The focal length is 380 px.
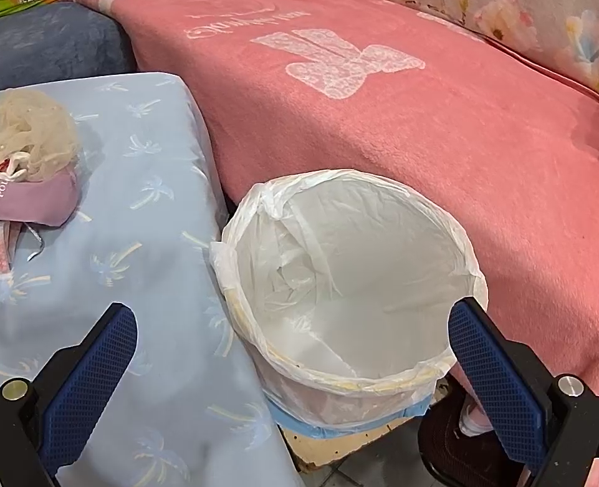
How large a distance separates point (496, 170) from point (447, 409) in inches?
14.01

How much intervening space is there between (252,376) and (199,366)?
39mm

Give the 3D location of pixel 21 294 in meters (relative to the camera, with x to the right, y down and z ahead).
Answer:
(-0.239, 0.051, 0.270)

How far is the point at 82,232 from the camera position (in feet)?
1.070

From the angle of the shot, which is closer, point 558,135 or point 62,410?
point 62,410

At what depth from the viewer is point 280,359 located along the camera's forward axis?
0.262 m

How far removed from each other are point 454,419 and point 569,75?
81.7 cm

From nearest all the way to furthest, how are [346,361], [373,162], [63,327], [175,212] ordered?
[63,327] < [175,212] < [373,162] < [346,361]

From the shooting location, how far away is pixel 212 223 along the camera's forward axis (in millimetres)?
367

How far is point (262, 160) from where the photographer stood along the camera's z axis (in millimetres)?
551

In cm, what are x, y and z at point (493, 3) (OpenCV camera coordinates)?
(49.5, -58.4, 73.9)

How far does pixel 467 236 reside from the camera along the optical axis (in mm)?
386

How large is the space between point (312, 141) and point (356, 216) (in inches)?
4.38

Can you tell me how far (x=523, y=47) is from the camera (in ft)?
2.494

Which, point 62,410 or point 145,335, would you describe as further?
point 145,335

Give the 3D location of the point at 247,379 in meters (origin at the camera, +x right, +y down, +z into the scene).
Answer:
(-0.038, 0.100, 0.269)

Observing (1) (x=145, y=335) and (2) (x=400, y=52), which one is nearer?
(1) (x=145, y=335)

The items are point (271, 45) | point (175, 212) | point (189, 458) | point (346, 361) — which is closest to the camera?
point (189, 458)

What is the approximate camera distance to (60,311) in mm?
271

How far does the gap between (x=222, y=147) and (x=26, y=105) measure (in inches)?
13.18

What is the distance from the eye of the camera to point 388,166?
0.425 m

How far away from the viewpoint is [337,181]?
417mm

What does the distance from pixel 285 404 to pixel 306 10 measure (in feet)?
2.518
